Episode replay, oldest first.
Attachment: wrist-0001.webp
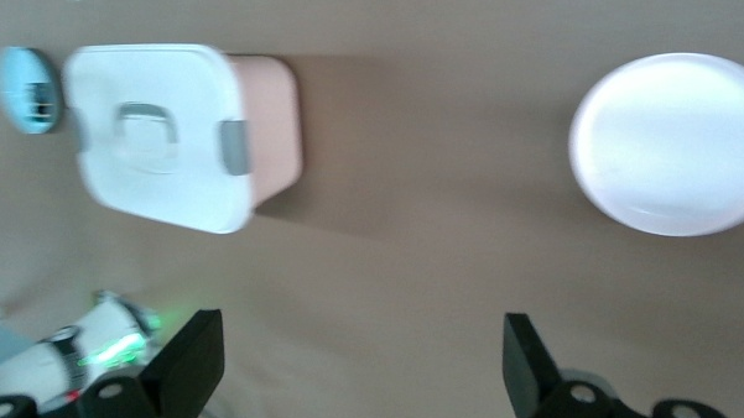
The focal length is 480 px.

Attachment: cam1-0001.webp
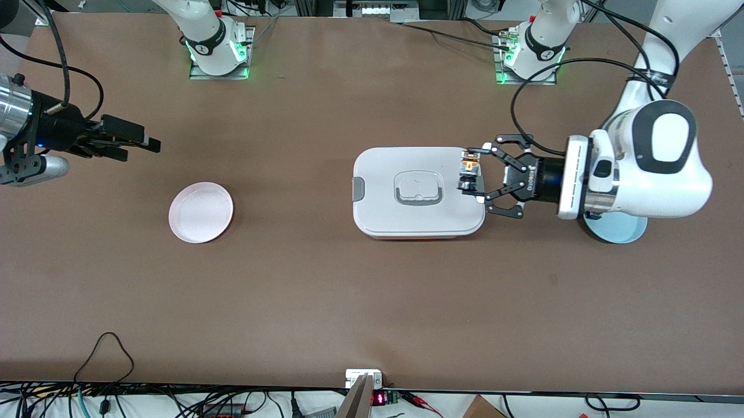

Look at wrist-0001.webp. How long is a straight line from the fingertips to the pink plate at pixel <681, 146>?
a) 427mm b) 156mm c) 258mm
a) 427mm
